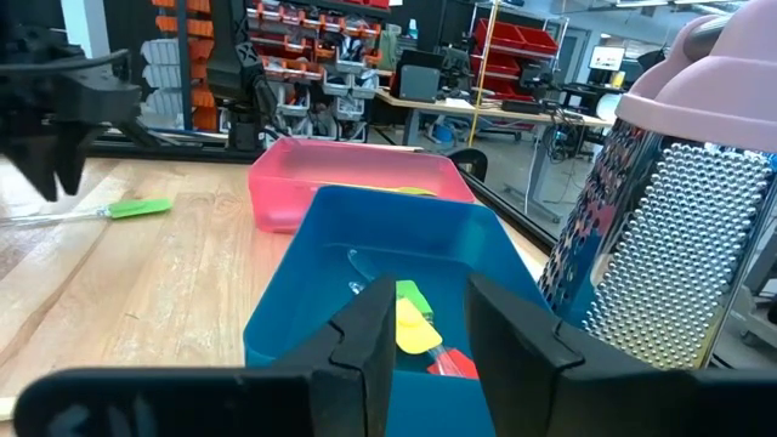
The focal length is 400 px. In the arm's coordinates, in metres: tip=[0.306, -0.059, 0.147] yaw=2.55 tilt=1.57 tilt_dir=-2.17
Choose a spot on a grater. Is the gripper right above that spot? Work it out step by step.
Grater: pixel (640, 279)
Going straight down, the gripper lands: below the picture
Gap right in the picture ≈ 0.146 m
Gap up in the picture ≈ 0.110 m
Picture right, in the arm's axes = (cos(yaw), sin(yaw)) = (cos(2.55), sin(2.55)) = (-0.830, 0.558)
Picture up, in the arm's axes = (-sin(yaw), cos(yaw)) = (-0.558, -0.830)
Move = gap right · picture right + gap up · picture up = 0.146 · (-0.830, 0.558) + 0.110 · (-0.558, -0.830) = (-0.183, -0.010) m
New position = tip + move = (0.306, -0.059) + (-0.183, -0.010) = (0.123, -0.069) m
Length of the move = √((-0.183)² + (-0.010)²) = 0.183 m
Lined up (within 0.02 m)? 0.183 ≥ 0.02, so no
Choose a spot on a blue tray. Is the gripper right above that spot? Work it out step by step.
Blue tray: pixel (430, 240)
Going straight down, the gripper lands: below the picture
Gap right in the picture ≈ 0.050 m
Gap up in the picture ≈ 0.311 m
Picture right, in the arm's axes = (cos(yaw), sin(yaw)) = (cos(2.55), sin(2.55)) = (-0.830, 0.558)
Picture up, in the arm's axes = (-sin(yaw), cos(yaw)) = (-0.558, -0.830)
Move = gap right · picture right + gap up · picture up = 0.050 · (-0.830, 0.558) + 0.311 · (-0.558, -0.830) = (-0.215, -0.230) m
New position = tip + move = (0.306, -0.059) + (-0.215, -0.230) = (0.091, -0.289) m
Length of the move = √((-0.215)² + (-0.230)²) = 0.315 m
Lined up (within 0.02 m)? 0.315 ≥ 0.02, so no
